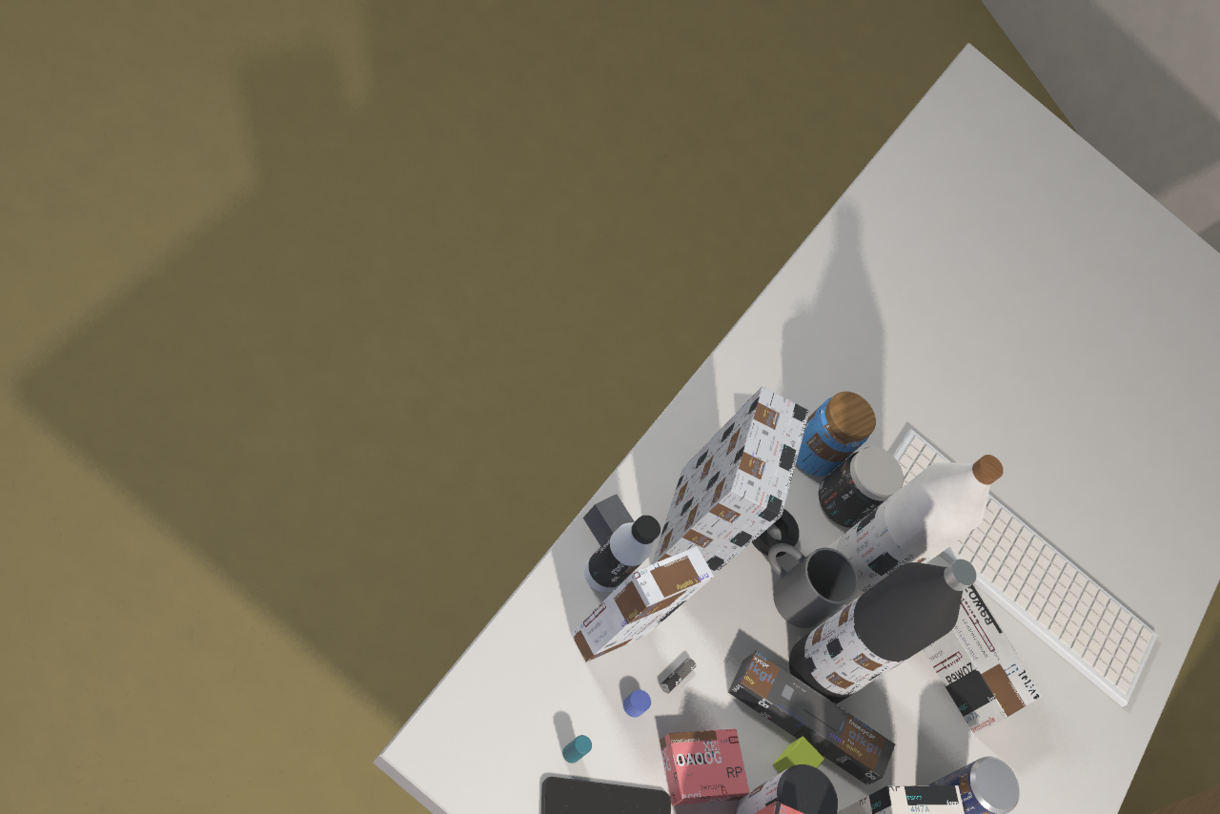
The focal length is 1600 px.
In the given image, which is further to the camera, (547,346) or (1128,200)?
(547,346)

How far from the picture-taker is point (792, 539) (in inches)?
78.32

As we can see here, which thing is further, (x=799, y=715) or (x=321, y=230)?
(x=321, y=230)

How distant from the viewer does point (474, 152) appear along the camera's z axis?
3.299 meters

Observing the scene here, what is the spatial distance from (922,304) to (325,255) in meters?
1.241

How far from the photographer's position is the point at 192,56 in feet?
10.287

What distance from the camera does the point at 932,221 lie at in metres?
2.392

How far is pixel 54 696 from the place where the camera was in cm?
246.1

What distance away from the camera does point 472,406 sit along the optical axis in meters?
3.004

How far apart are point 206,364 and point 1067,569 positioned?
1.522 meters

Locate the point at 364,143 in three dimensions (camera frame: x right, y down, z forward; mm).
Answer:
(-491, -527, 3199)

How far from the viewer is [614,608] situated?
5.690 feet

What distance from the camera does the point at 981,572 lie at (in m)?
2.089

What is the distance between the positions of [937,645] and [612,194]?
5.383ft

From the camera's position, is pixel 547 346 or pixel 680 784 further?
pixel 547 346

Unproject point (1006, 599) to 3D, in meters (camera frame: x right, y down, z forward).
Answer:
(0.516, 0.250, 2.084)

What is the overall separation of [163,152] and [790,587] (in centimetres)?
166.3
